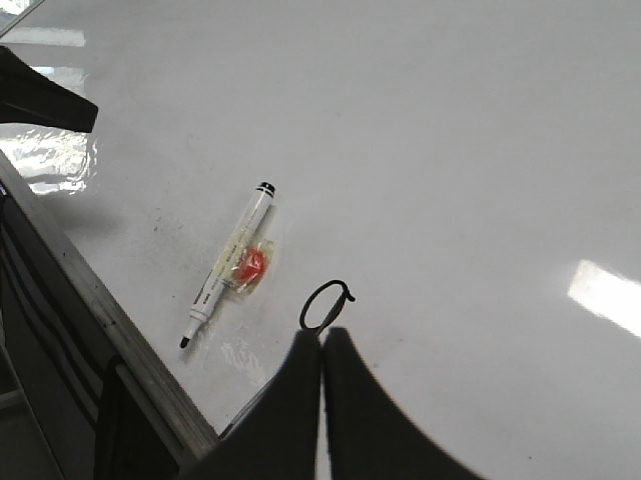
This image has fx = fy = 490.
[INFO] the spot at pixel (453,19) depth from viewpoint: 44.1 centimeters.
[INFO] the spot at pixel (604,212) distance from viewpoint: 30.6 centimeters.
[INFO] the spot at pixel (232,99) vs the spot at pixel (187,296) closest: The spot at pixel (187,296).
